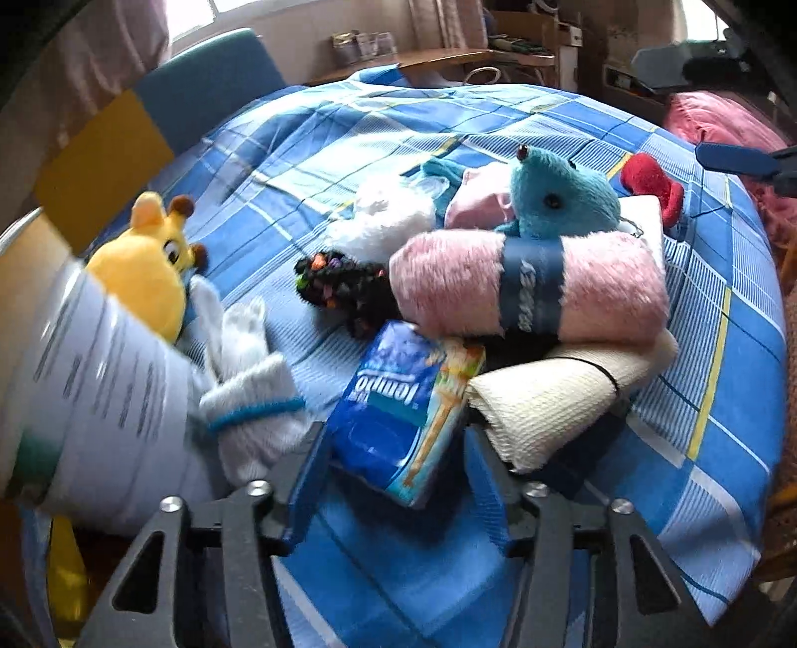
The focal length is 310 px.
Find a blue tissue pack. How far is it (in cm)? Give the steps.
Location: (394, 421)
Edge pixels: (366, 482), (429, 340)
Apparent size = √((429 - 366)² + (482 - 340)²) = 155 px
Physical size ≈ 6.3 cm
Distance from the camera = focal length · physical size / apparent size = 310 · 6.3 / 155 = 12.6 cm
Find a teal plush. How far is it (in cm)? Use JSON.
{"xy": [557, 199], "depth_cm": 12.5}
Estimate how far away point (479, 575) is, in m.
0.10
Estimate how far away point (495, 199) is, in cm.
16.4
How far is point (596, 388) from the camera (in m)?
0.08
